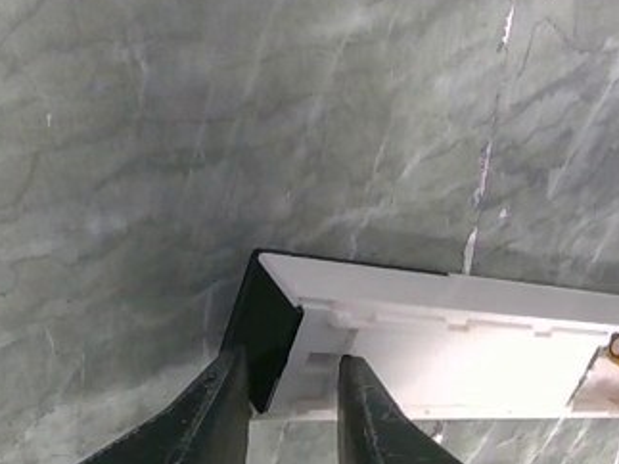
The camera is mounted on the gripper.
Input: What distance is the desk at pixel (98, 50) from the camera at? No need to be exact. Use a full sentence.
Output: From the lens, the desk at pixel (98, 50) is about 125 mm away.
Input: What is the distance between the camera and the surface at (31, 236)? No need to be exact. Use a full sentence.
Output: From where the picture was taken, the surface at (31, 236) is about 134 mm away.
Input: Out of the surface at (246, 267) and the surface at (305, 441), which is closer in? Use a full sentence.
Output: Of the surface at (246, 267) and the surface at (305, 441), the one in front from the camera's view is the surface at (246, 267).
